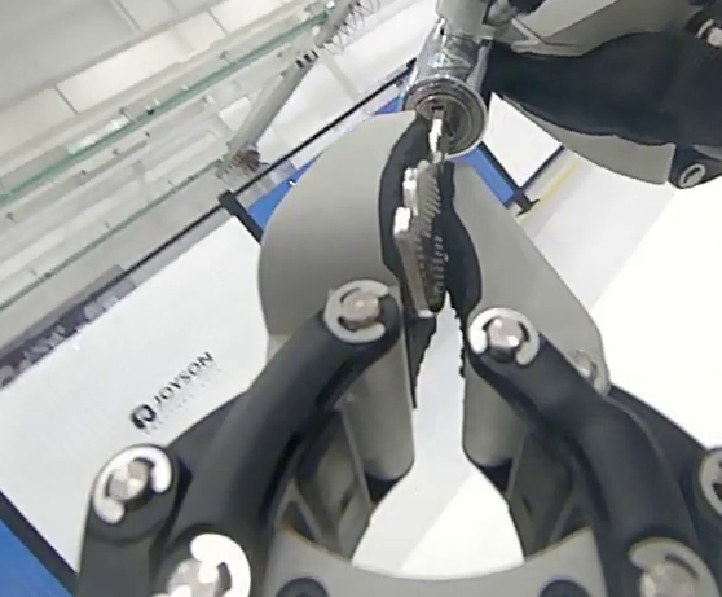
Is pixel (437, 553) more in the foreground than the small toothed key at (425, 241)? No
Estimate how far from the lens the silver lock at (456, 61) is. It's roughly 5.0 in from the lens.
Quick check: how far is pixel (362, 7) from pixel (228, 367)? Approximately 178.6 in.
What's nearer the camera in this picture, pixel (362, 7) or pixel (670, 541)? Looks like pixel (670, 541).
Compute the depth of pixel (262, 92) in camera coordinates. 247.3 in.
